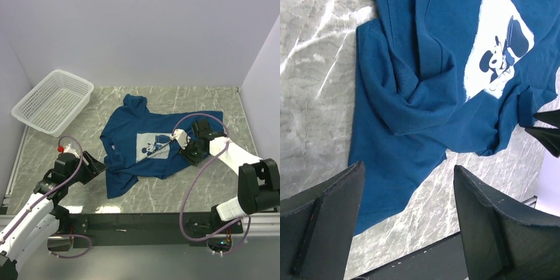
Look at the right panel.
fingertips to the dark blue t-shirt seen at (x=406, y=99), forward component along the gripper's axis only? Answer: 7.9 centimeters
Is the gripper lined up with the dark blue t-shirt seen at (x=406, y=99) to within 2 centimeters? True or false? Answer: True
